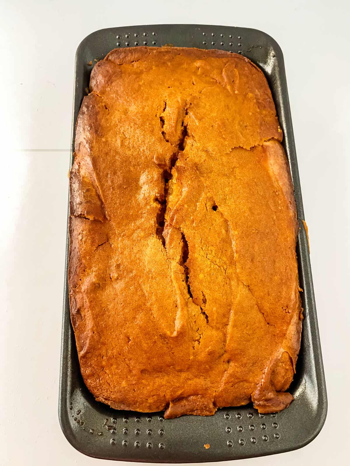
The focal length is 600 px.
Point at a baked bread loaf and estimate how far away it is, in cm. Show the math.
Pixel: (183, 237)
Endpoints: (169, 47), (194, 413)
Size in the image = sqrt((194 - 169)^2 + (413 - 47)^2) = 367 px
Real size: about 22.3 cm
Depth = focal length * real size / size in the image = 600 * 22.3 / 367 = 36.5 cm
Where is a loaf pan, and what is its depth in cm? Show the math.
Pixel: (228, 422)
Endpoints: (195, 461), (199, 27)
Size in the image = sqrt((199 - 195)^2 + (461 - 27)^2) = 434 px
Real size: about 25.1 cm
Depth = focal length * real size / size in the image = 600 * 25.1 / 434 = 34.7 cm
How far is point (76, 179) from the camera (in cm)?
37.3
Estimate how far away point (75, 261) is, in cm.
36.2
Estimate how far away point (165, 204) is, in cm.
36.9
